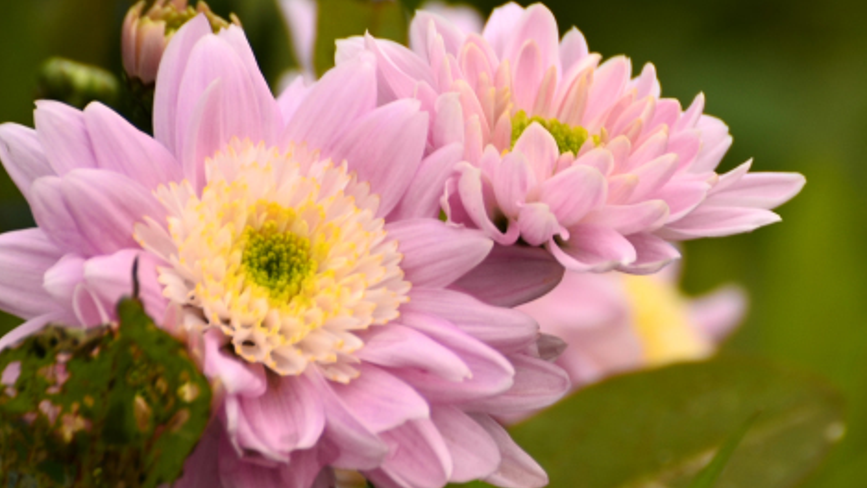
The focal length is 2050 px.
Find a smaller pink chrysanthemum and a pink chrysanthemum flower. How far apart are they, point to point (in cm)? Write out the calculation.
Smaller pink chrysanthemum: pixel (572, 141), depth: about 17.3 cm
Pink chrysanthemum flower: pixel (278, 287), depth: about 16.1 cm
Difference in the image plane: about 2.5 cm
Depth difference = 17.3 - 16.1 = 1.2 cm
Total distance = sqrt(difference in the image plane^2 + depth difference^2) = sqrt(2.5^2 + 1.2^2) = 2.8 cm
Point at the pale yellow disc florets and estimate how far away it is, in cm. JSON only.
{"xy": [278, 257], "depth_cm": 16.2}
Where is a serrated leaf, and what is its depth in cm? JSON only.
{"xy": [649, 466], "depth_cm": 22.8}
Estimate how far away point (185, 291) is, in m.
0.159
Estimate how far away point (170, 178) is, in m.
0.165
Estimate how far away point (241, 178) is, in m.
0.166
